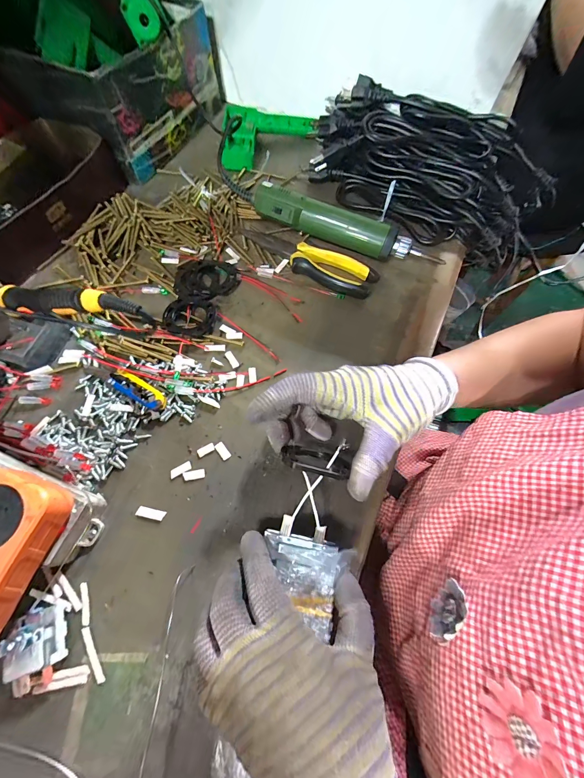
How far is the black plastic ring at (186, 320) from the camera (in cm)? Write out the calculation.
Edge pixels: (162, 318), (217, 318)
Physical size parallel to the image plane ≈ 6.2 cm
Size in the image = 217 − 162 = 55 px
Focal length ≈ 310 px
Depth = focal length × physical size ÷ size in the image = 310 × 6.2 ÷ 55 = 34.9 cm
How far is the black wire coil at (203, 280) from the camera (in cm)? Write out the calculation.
Edge pixels: (174, 277), (240, 282)
Physical size parallel to the image plane ≈ 8.1 cm
Size in the image = √((240 − 174)² + (282 − 277)²) = 66 px
Depth = focal length × physical size ÷ size in the image = 310 × 8.1 ÷ 66 = 38.0 cm
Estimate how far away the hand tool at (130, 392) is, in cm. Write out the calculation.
Edge pixels: (111, 374), (163, 409)
Physical size parallel to the image plane ≈ 6.3 cm
Size in the image = √((163 − 111)² + (409 − 374)²) = 63 px
Depth = focal length × physical size ÷ size in the image = 310 × 6.3 ÷ 63 = 31.0 cm
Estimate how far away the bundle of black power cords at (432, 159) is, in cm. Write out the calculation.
Edge pixels: (320, 116), (545, 203)
Physical size parallel to the image plane ≈ 33.6 cm
Size in the image = √((545 − 320)² + (203 − 116)²) = 241 px
Depth = focal length × physical size ÷ size in the image = 310 × 33.6 ÷ 241 = 43.2 cm
